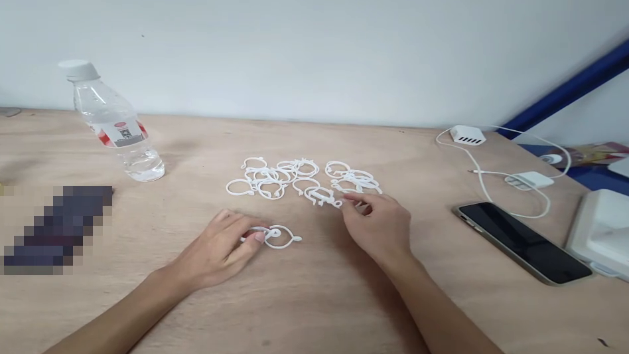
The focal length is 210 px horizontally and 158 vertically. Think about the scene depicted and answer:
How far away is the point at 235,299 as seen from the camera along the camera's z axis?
0.701 feet

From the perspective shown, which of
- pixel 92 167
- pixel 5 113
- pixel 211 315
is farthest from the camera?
pixel 5 113

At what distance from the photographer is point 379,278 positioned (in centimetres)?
29.4

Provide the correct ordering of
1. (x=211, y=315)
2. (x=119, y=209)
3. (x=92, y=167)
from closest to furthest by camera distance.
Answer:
(x=211, y=315) → (x=119, y=209) → (x=92, y=167)

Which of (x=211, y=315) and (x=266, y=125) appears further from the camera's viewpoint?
(x=266, y=125)

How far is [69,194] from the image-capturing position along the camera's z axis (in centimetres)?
21.2

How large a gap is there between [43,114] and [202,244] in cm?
69.4

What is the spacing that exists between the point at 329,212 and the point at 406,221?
10.7cm

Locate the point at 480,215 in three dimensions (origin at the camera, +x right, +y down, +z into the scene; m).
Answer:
(0.442, 0.147, 0.755)

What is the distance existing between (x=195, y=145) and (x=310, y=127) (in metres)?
0.296

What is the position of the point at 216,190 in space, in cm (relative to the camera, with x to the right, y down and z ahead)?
(-16.8, 2.9, 32.6)

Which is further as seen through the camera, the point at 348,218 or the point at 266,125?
the point at 266,125

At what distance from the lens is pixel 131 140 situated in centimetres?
22.6

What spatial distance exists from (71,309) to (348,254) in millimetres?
345

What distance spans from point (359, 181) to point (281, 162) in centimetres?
15.3

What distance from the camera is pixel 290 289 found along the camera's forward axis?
0.795 ft

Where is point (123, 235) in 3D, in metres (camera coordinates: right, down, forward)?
(-0.266, 0.109, 0.221)

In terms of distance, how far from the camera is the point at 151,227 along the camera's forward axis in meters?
0.243

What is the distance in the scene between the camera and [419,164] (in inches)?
21.21

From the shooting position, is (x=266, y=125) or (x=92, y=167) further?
(x=266, y=125)

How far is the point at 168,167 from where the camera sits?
342 millimetres

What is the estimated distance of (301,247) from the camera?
29.2cm

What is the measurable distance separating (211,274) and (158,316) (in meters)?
0.071
